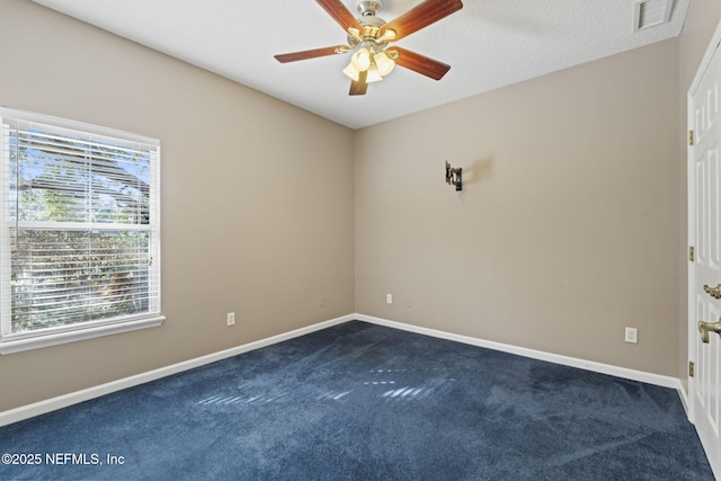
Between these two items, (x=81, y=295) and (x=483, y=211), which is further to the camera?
(x=483, y=211)

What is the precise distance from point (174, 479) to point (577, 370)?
306 centimetres

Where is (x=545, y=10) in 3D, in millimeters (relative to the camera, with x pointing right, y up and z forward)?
(1249, 1549, 2217)

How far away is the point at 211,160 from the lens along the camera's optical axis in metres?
3.06

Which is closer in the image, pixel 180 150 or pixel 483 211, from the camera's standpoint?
pixel 180 150

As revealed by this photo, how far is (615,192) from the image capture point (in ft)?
8.95

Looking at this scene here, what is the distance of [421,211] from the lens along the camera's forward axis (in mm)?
3963

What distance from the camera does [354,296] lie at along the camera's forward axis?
4.65m

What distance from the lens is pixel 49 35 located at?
7.19ft

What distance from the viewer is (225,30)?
2.42 m

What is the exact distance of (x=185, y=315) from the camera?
2.90 m

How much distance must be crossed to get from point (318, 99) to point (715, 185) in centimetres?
327

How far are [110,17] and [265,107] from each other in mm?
1424

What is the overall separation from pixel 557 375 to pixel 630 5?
2.74 meters

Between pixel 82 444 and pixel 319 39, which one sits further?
pixel 319 39

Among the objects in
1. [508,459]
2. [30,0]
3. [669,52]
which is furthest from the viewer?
[669,52]

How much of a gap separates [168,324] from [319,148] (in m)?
2.57

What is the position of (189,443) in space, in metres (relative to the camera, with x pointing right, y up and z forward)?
(-0.97, -1.15, 1.87)

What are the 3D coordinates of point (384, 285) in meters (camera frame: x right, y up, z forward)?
(0.32, -0.59, 4.33)

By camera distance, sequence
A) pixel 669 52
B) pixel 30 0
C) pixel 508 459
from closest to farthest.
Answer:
pixel 508 459 → pixel 30 0 → pixel 669 52

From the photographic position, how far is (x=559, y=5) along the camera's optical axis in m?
2.16

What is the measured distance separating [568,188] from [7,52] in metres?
4.22

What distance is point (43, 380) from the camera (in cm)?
219
